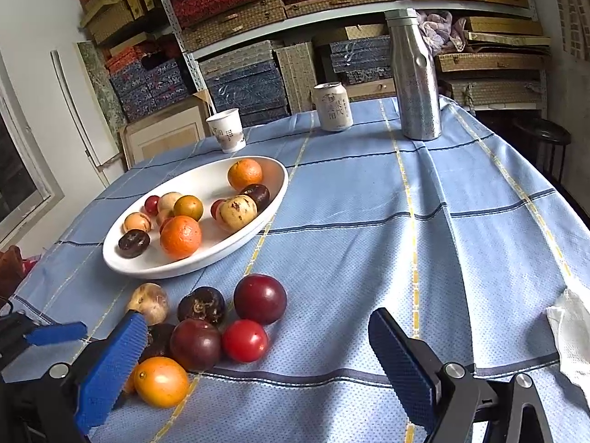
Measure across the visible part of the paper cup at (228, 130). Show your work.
Physical size ≈ 5.9 cm
Opposite edges: (216, 137), (241, 124)
Size in pixels = √((241 − 216)² + (137 − 124)²) = 28 px
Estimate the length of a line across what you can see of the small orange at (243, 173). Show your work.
Physical size ≈ 4.5 cm
Opposite edges: (228, 180), (260, 166)
Size in pixels = √((260 − 228)² + (180 − 166)²) = 35 px
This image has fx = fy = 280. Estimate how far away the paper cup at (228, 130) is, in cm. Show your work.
Depth = focal length × physical size / size in pixels = 280 × 5.9 / 28 = 59.0 cm
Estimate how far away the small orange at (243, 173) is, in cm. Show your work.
Depth = focal length × physical size / size in pixels = 280 × 4.5 / 35 = 36.0 cm
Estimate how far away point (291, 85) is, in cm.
126.6
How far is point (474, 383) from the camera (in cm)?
5.4
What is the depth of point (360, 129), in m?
0.476
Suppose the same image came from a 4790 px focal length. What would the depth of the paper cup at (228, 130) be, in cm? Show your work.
Depth = focal length × physical size / size in pixels = 4790 × 5.9 / 28 = 1009.3 cm
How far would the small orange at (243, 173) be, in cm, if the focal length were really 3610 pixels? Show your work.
Depth = focal length × physical size / size in pixels = 3610 × 4.5 / 35 = 464.1 cm
